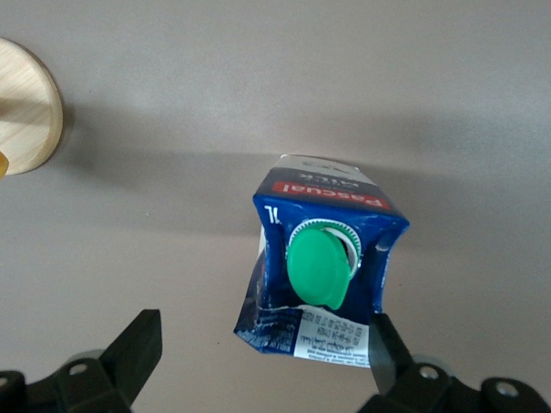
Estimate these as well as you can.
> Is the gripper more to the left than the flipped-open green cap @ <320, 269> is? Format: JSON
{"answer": true}
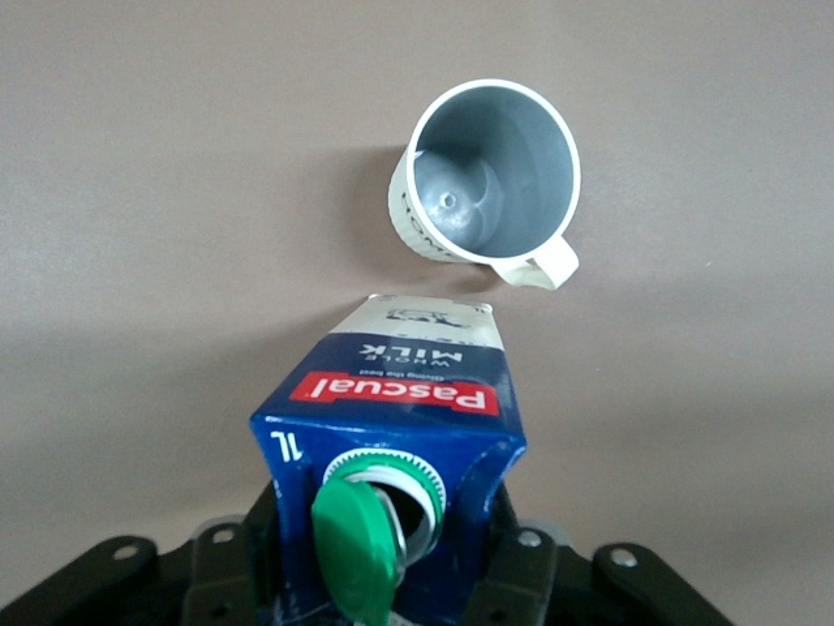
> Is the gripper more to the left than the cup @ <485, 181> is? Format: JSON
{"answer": true}
